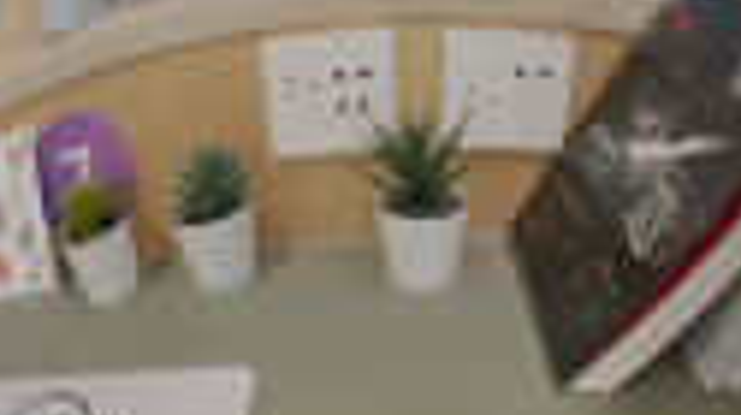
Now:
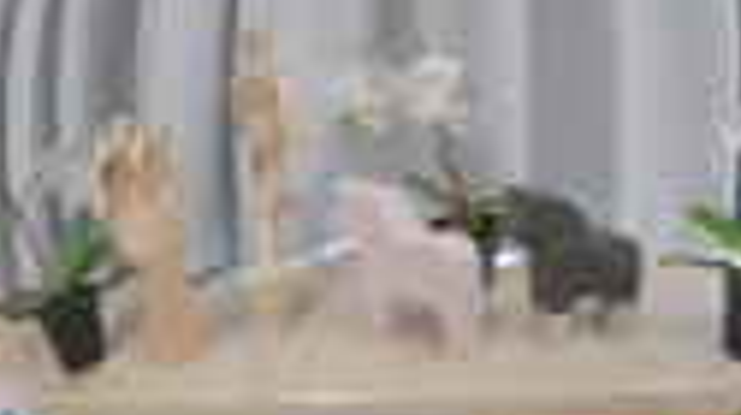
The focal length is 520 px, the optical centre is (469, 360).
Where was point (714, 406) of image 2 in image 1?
[597, 11]
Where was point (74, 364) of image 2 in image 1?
out of view
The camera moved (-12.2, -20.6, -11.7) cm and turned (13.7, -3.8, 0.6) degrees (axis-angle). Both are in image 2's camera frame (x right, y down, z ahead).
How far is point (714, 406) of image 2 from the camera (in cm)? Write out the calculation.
Match in image 1: (597, 11)
Lens distortion: too large to triangulate
Depth ≈ 44.3 cm
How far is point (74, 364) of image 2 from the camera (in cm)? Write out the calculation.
Match in image 1: out of view, so can't triangulate
Depth ≈ 44.2 cm
